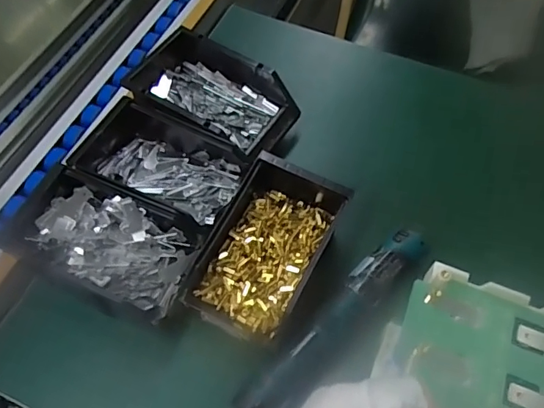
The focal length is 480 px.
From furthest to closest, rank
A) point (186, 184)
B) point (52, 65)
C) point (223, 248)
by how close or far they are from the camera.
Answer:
point (52, 65) → point (186, 184) → point (223, 248)

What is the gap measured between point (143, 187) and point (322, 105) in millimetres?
318

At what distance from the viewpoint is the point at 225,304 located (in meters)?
0.456

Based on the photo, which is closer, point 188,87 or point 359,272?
point 359,272

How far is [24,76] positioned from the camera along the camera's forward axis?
1.063m

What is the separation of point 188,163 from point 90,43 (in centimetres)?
77.2

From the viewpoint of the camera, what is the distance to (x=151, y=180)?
52.7cm

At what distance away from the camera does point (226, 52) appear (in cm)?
58.2

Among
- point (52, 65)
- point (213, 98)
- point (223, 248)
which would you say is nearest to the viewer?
point (223, 248)

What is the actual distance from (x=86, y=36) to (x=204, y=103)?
2.411 ft

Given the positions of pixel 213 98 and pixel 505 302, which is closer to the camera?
pixel 505 302

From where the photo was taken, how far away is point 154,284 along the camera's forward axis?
47.1 centimetres

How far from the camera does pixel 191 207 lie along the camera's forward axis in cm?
51.2

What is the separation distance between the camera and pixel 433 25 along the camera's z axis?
6.558 feet

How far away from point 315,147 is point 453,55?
1526 mm

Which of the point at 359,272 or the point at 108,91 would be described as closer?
the point at 359,272

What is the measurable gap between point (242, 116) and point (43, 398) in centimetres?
37.4

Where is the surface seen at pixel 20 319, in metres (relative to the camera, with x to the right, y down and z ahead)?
(-0.248, 0.114, 0.465)

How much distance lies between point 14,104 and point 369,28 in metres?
1.512

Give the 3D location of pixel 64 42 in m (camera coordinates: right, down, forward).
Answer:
(-0.494, -0.384, 1.129)

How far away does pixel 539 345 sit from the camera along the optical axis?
0.343 meters

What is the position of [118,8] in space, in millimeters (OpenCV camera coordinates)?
(-387, -491, 1200)

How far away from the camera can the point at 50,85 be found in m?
1.074
